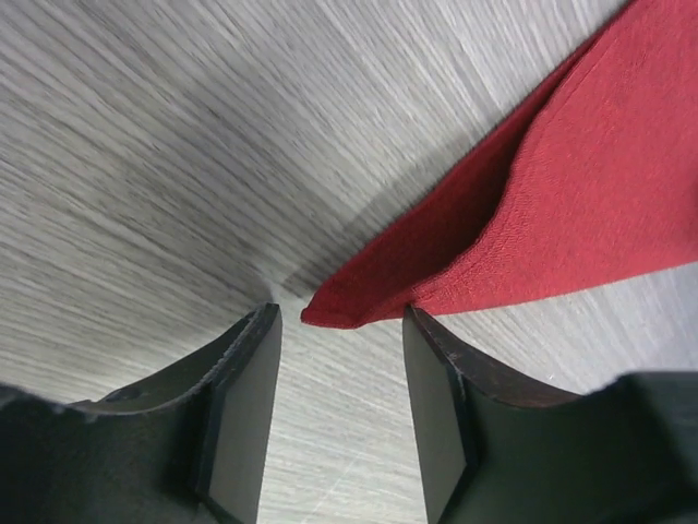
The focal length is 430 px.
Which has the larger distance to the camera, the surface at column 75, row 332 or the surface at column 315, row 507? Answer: surface at column 315, row 507
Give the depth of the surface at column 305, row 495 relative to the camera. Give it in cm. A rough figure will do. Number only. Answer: 21
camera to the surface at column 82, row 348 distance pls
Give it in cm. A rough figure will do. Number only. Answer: 13
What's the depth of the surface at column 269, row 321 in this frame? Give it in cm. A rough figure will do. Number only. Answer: 13
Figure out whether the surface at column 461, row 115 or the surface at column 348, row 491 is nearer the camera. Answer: surface at column 461, row 115
